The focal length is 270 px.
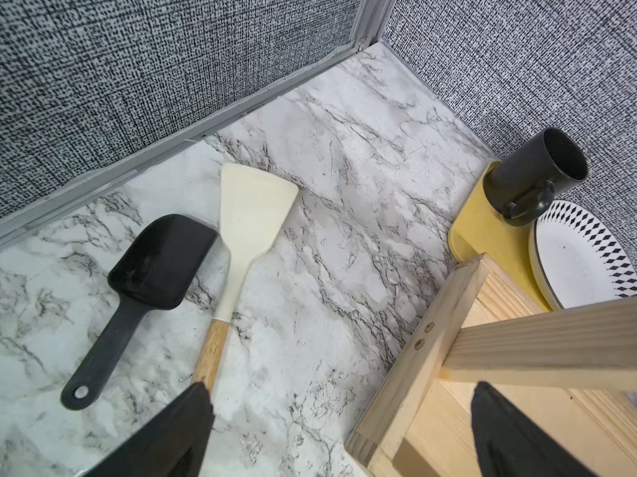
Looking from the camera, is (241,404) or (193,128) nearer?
(241,404)

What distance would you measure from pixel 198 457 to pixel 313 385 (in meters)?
0.169

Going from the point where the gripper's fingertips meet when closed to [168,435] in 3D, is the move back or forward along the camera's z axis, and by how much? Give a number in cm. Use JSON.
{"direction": "back", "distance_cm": 2.6}

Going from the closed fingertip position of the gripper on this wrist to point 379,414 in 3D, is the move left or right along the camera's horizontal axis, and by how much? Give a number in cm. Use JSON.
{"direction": "right", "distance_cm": 4.5}

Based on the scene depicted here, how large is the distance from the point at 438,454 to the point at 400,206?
0.251m

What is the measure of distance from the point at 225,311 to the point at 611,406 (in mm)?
430

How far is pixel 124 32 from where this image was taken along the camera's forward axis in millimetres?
255

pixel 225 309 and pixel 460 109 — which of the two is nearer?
pixel 225 309

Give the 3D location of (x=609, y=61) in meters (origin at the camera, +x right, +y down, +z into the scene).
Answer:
(0.396, -0.227, 0.340)

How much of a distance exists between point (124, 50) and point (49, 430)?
295mm

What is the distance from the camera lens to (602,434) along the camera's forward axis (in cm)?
29.3

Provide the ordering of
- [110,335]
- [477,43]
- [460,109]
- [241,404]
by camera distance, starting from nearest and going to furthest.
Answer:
[110,335]
[241,404]
[477,43]
[460,109]

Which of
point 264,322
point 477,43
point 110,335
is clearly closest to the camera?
point 110,335

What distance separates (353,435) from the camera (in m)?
0.225

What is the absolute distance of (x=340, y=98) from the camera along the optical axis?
386mm

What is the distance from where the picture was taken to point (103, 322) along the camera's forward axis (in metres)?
0.218

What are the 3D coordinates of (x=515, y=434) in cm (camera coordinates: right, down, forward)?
(5.4, 5.0, 6.9)

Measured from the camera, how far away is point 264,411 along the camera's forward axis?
0.723 feet

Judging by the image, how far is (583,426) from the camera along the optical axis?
29.0 cm

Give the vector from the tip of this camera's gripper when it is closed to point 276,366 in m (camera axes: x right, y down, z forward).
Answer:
(-0.043, 0.054, 0.141)

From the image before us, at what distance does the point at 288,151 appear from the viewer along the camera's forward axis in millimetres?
329

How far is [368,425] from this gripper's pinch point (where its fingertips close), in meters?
0.163

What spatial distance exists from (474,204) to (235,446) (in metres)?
0.392

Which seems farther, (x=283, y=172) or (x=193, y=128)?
(x=193, y=128)

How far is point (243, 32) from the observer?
33.9 centimetres

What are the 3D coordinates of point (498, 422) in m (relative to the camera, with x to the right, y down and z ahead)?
(0.054, 0.052, 0.075)

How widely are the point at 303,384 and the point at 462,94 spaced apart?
0.508 m
